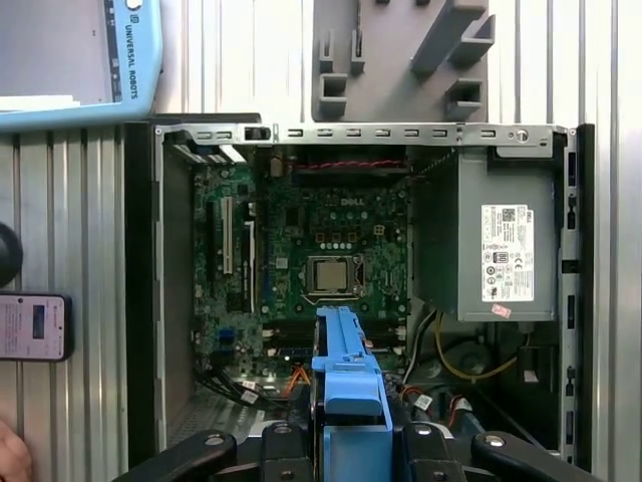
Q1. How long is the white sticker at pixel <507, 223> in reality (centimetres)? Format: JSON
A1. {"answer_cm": 7.6}

